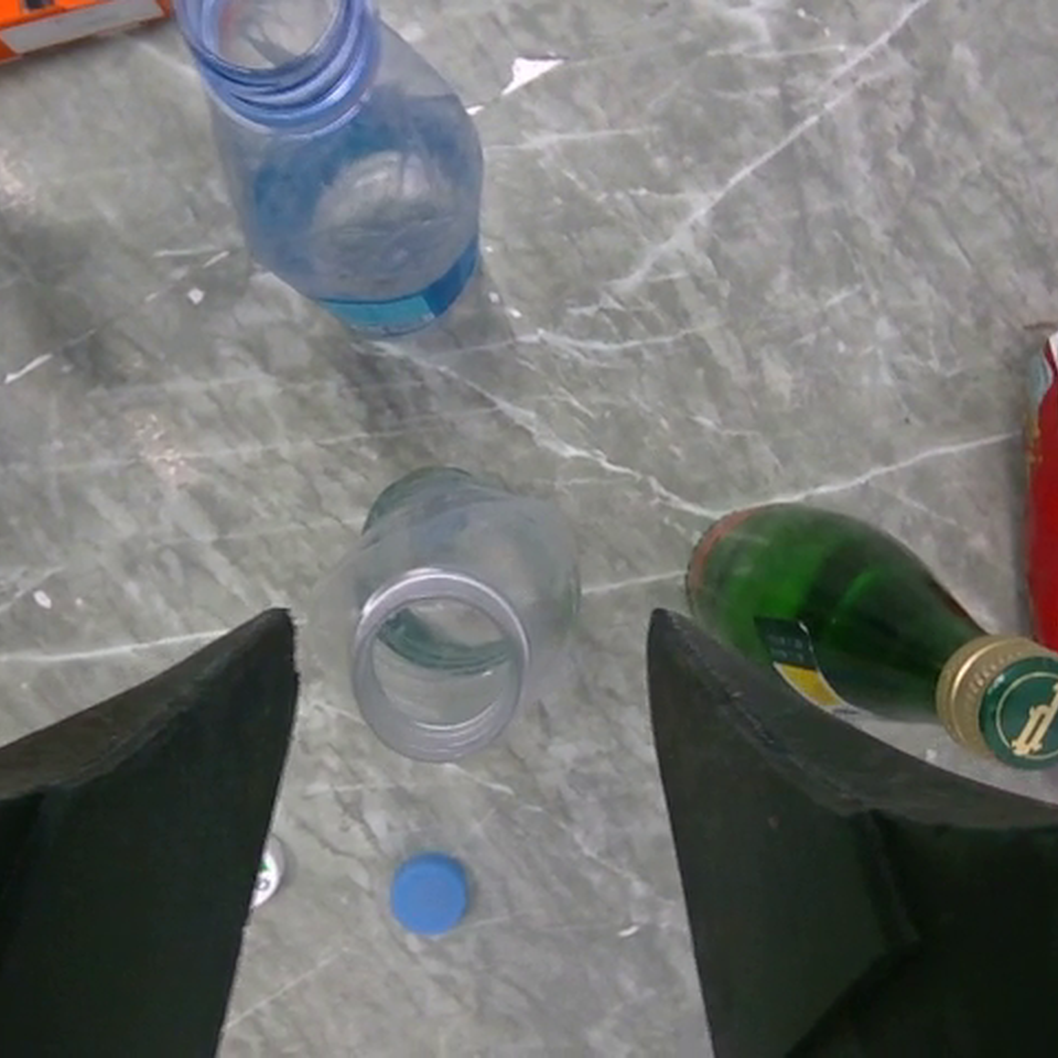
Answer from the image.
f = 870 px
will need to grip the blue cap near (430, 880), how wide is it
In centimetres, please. 3.3 cm
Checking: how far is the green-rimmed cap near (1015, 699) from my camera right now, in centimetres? 18.4 cm
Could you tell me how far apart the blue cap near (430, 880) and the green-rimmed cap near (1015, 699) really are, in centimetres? 25.6 cm
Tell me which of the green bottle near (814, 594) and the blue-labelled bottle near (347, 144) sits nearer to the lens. the blue-labelled bottle
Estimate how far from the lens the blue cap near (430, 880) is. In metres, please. 0.366 m
